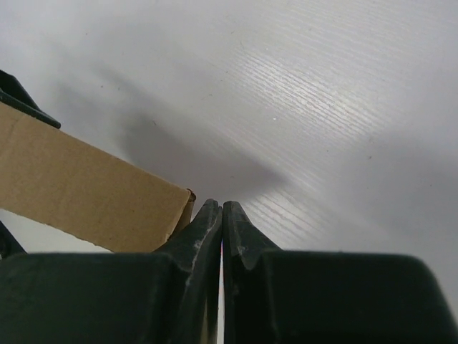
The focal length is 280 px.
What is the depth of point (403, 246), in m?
0.209
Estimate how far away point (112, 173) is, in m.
0.104
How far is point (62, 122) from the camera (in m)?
0.375
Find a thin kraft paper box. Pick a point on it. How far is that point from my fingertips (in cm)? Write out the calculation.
Where the fingertips would meet: at (222, 205), depth ≈ 14.9 cm
Thin kraft paper box: at (61, 183), depth ≈ 10.1 cm
Ahead = object depth − fingertip depth = 10.1 − 14.9 = -4.8 cm
Right of the fingertips ≈ -5.8 cm
Down from the fingertips ≈ -1.4 cm
Total distance = √(ahead² + right² + down²) = √((-4.8)² + (-5.8)² + (-1.4)²) = 7.7 cm
